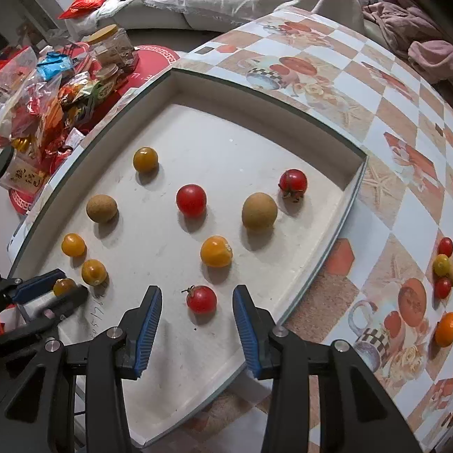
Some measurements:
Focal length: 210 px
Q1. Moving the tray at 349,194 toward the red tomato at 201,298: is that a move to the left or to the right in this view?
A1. left

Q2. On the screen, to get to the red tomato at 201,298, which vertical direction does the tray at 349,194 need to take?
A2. down

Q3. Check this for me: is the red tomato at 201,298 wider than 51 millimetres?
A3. no

